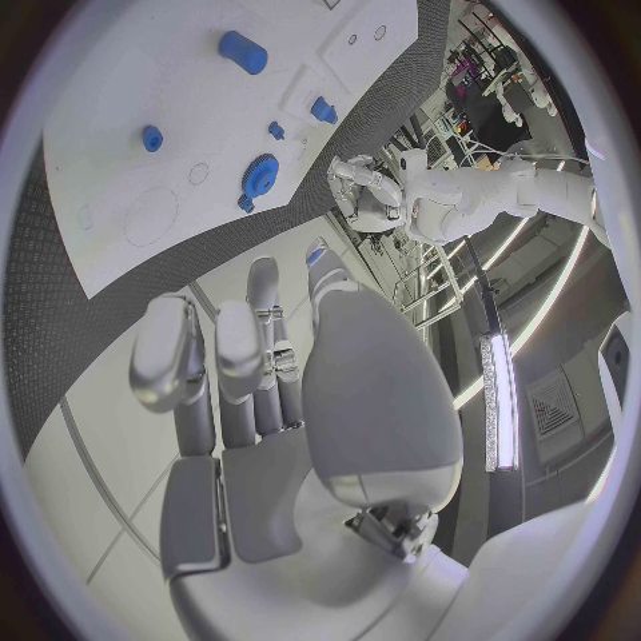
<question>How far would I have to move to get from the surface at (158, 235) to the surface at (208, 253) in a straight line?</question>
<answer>132 millimetres</answer>
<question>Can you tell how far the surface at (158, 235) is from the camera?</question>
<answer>157 millimetres</answer>
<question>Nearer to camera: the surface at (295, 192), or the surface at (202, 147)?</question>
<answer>the surface at (202, 147)</answer>
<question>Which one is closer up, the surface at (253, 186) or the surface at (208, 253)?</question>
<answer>the surface at (253, 186)</answer>
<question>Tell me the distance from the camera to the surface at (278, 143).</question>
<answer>203 millimetres</answer>
